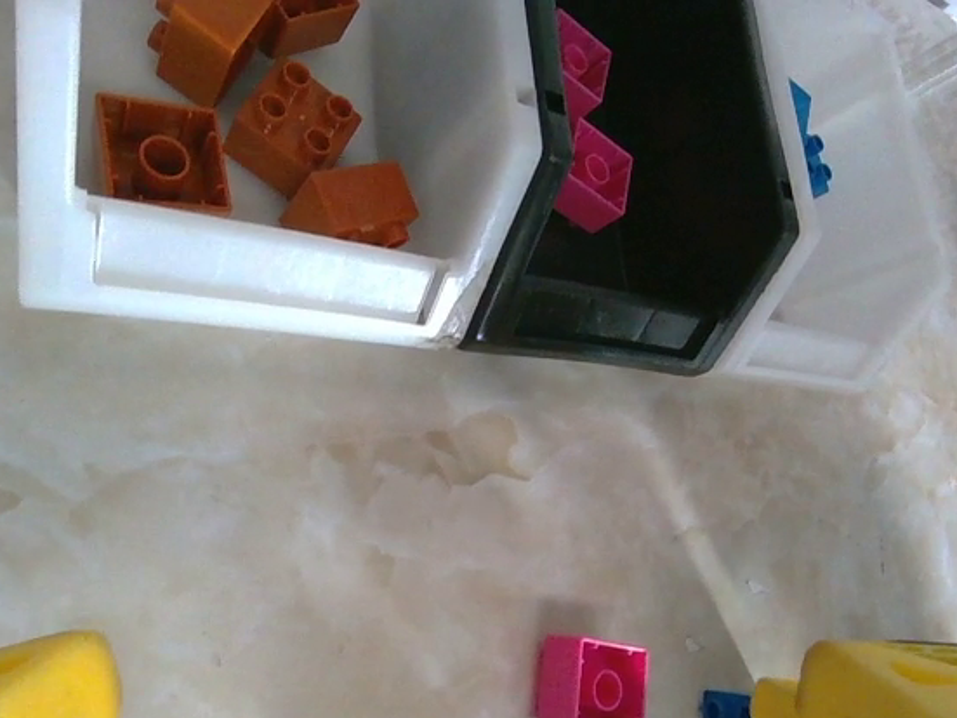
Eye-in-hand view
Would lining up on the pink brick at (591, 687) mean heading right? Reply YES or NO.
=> YES
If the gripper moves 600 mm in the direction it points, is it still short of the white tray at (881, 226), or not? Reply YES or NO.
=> NO
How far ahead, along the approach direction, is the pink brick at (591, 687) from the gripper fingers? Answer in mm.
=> 97 mm
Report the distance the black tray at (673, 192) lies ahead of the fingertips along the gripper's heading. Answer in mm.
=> 235 mm
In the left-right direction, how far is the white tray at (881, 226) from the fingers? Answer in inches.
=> 8.2 in right
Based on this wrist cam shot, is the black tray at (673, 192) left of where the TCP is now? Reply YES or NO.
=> NO
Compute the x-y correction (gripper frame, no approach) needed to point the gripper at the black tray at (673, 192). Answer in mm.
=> 91 mm right / 33 mm up
